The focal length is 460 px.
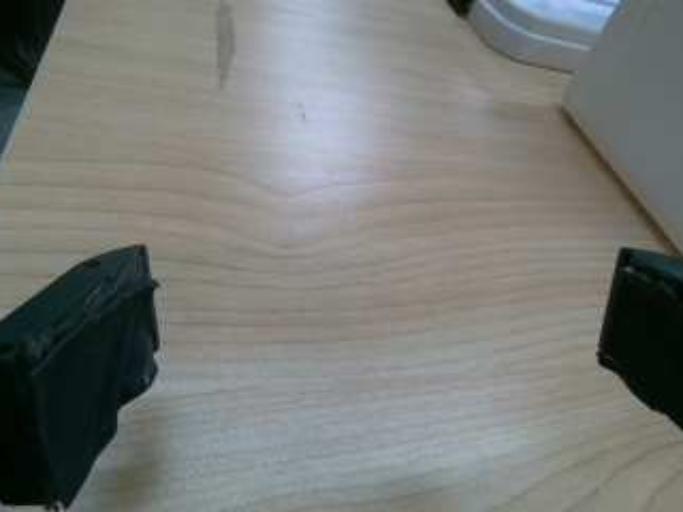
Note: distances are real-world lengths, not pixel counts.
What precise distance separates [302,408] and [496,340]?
0.08 m

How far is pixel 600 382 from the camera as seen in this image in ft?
0.55

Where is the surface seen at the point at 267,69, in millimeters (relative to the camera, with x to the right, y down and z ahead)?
(-40, -100, 247)

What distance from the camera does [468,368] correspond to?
15.7 centimetres

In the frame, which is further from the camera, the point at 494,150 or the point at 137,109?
the point at 494,150

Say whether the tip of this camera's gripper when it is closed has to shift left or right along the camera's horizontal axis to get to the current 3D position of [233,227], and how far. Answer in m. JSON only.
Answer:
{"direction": "left", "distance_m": 0.046}

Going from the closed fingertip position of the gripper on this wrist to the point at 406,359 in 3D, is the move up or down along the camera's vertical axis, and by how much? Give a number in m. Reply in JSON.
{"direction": "down", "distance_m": 0.026}

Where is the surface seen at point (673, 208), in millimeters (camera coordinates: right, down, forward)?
(164, -24, 231)

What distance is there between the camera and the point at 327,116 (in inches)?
9.17

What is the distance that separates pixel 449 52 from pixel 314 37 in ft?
0.34

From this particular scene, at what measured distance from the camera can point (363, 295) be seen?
164 mm

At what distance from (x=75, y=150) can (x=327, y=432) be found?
137mm

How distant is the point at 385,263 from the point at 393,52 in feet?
0.62

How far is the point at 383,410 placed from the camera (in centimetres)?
13.7

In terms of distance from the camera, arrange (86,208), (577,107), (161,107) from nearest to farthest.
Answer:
(86,208) → (161,107) → (577,107)

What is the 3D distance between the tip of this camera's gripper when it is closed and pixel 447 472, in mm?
60

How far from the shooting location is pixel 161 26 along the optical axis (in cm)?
24.6

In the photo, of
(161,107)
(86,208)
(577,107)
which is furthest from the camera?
(577,107)

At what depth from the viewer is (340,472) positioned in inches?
4.80

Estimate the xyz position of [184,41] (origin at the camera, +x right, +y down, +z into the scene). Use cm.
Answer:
(-8.3, -11.4, 24.3)

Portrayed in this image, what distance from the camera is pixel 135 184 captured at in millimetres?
168

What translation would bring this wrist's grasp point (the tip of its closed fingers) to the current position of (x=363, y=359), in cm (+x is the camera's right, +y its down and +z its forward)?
(0.0, 2.5, 3.4)

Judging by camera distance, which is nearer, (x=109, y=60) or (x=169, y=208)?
(x=169, y=208)

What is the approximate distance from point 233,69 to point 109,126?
0.08m

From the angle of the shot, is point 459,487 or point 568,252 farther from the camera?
point 568,252

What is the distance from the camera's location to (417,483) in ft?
0.41

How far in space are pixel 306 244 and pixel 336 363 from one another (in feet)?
0.16
